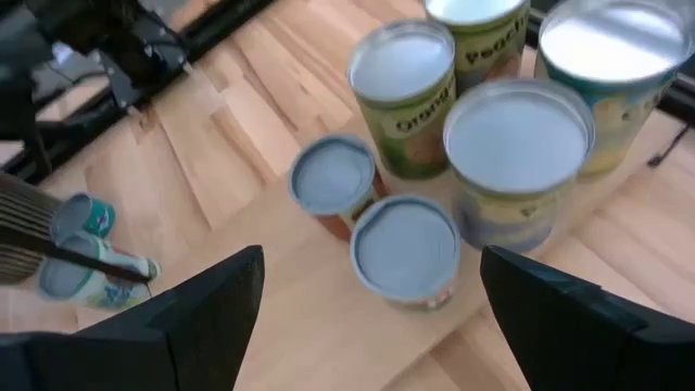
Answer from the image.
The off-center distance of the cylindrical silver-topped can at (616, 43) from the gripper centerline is 0.13 meters right.
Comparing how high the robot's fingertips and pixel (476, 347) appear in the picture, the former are higher.
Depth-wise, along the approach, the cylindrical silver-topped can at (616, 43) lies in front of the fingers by 0.10 meters.
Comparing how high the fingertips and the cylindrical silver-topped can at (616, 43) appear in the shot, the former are lower.
